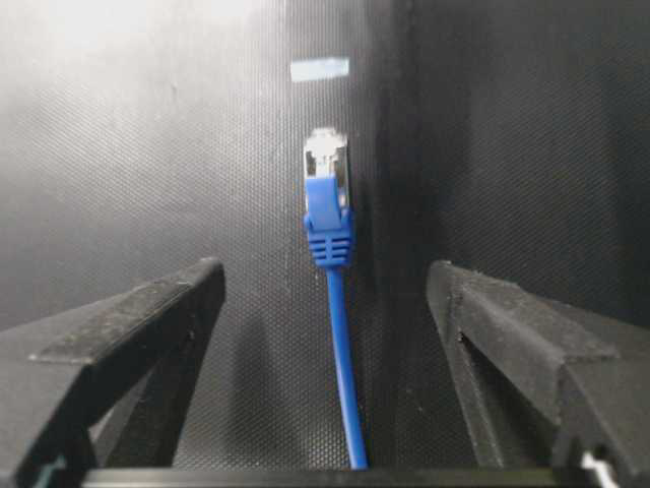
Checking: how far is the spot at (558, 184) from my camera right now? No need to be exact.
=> That's 7 inches.
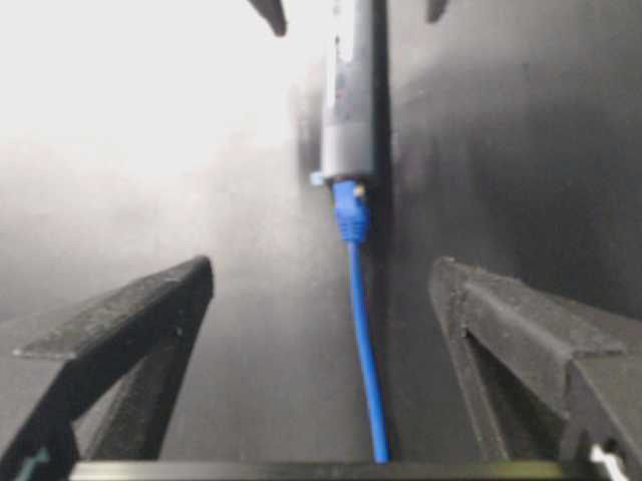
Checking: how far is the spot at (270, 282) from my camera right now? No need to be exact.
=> That's 11 inches.
